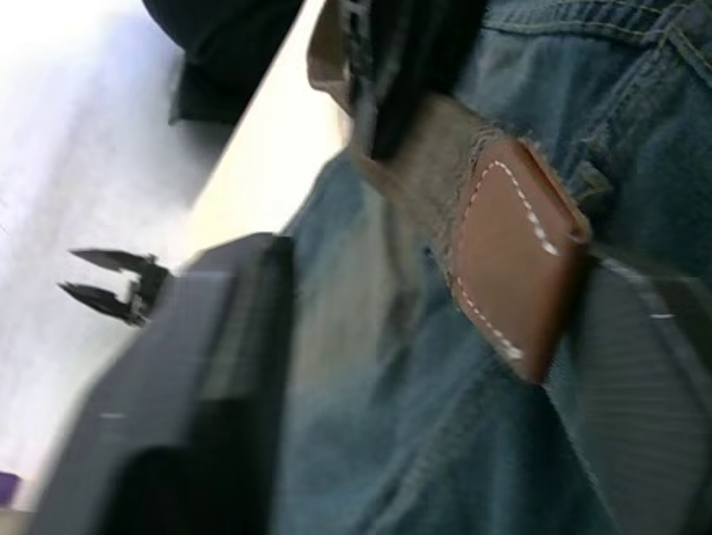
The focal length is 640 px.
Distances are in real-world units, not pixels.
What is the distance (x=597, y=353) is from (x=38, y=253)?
0.783m

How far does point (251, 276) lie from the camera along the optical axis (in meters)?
0.077

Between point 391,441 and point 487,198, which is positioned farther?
point 391,441

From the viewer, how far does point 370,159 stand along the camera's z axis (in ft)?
0.601

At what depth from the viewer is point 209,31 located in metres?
0.903

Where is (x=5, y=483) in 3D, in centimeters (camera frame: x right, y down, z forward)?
(-27.6, 17.0, 51.0)

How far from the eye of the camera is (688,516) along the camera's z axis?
6.1 centimetres

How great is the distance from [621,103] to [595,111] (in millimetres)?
14

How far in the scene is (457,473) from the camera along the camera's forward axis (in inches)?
8.43

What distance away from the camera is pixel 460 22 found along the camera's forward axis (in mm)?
170

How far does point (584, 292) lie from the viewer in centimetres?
8.5

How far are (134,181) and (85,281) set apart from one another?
182 millimetres

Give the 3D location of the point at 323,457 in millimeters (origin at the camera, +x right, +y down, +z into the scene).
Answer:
(-16, 91, 312)

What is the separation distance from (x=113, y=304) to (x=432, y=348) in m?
0.523

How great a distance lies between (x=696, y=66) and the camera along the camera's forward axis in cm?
16.7

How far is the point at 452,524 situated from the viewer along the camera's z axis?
211 millimetres

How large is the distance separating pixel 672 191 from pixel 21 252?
0.744 metres

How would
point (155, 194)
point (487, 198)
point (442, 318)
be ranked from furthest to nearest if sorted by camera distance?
1. point (155, 194)
2. point (442, 318)
3. point (487, 198)

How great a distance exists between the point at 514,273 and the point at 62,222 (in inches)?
31.30

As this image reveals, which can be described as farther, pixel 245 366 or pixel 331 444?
pixel 331 444

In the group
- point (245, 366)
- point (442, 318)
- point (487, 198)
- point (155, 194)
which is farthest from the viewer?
point (155, 194)

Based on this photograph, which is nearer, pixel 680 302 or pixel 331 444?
pixel 680 302

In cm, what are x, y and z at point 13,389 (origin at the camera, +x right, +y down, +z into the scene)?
(-34.0, 12.0, 64.3)
